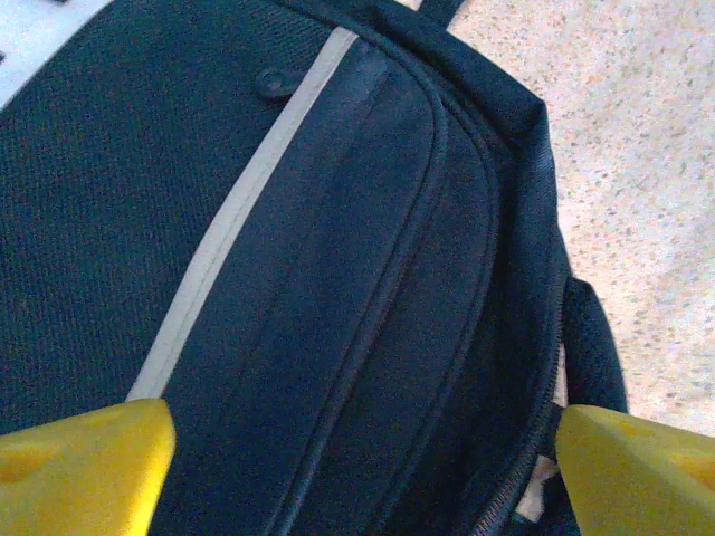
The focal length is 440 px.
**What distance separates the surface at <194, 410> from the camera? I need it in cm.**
about 12.9 centimetres

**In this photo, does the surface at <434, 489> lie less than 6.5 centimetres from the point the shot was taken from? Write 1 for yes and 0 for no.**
0

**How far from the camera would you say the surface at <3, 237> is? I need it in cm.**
about 14.6 centimetres

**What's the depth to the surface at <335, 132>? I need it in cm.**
about 15.9 centimetres

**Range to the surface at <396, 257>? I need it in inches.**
about 5.8 inches

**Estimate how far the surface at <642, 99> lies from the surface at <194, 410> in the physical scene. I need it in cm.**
about 28.7 centimetres

